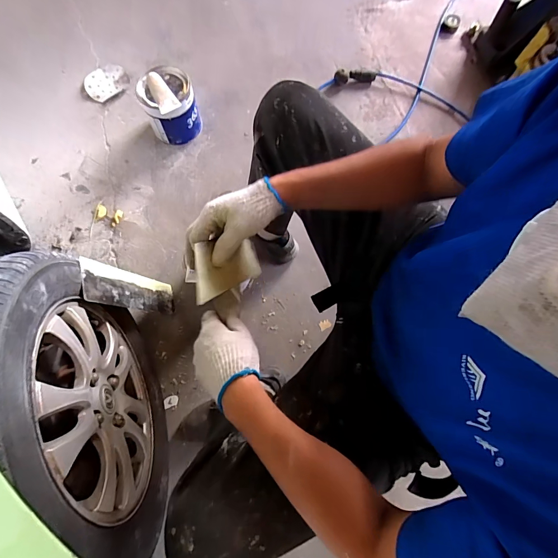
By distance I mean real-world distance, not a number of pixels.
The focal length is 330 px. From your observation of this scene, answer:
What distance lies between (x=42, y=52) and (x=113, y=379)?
1.211 meters

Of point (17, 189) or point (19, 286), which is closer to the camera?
point (19, 286)

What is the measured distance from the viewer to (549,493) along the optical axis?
20.0 cm

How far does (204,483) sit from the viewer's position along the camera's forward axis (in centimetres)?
38.7

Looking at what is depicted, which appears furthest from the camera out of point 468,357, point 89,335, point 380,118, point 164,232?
point 380,118

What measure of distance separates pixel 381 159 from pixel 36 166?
1050 millimetres

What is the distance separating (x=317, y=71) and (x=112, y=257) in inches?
37.17

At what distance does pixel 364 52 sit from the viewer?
3.887 feet

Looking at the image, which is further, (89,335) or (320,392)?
(89,335)

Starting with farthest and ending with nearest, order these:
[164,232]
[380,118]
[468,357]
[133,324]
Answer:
[380,118], [164,232], [133,324], [468,357]

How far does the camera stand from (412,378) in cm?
36.4

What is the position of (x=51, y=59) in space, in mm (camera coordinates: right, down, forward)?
(-775, -746, 1131)

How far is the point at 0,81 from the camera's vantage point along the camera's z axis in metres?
1.104

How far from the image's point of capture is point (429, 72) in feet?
3.749

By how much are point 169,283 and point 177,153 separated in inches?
16.13

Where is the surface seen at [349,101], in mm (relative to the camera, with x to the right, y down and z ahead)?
(233, -585, 1096)

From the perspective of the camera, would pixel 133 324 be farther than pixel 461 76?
No

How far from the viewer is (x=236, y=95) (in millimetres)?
1054

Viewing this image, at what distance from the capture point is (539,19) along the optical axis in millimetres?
1038

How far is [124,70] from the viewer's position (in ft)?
3.534

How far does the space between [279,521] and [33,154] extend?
1177mm

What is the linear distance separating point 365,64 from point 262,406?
1.259m

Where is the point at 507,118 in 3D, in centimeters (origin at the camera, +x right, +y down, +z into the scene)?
(20.2, -14.2, 29.3)
